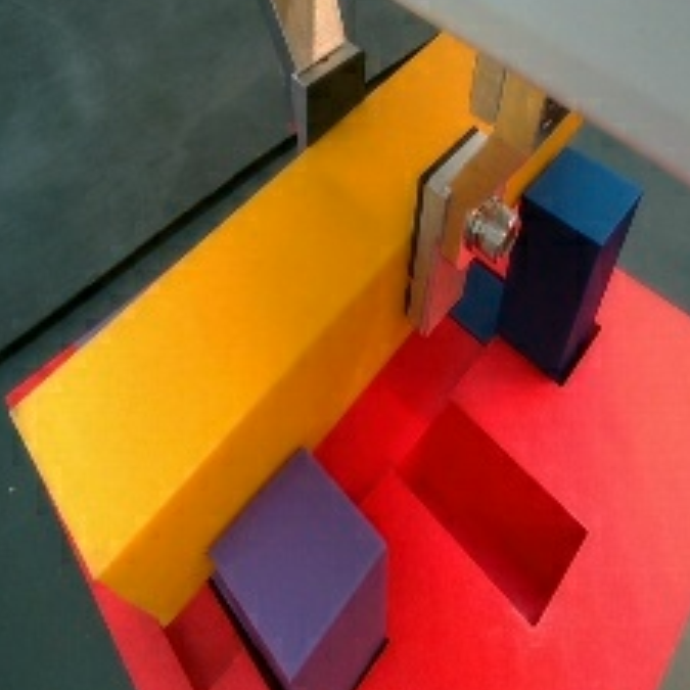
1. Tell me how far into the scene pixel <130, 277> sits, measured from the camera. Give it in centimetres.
32.0 cm
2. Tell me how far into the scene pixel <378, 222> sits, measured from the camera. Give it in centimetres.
12.0 cm
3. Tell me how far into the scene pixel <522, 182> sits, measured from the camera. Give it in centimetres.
16.3 cm
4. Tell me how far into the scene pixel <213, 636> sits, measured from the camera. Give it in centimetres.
16.4 cm
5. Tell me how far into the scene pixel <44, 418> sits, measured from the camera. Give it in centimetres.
9.5 cm
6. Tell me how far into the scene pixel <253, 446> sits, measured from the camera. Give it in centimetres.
10.4 cm
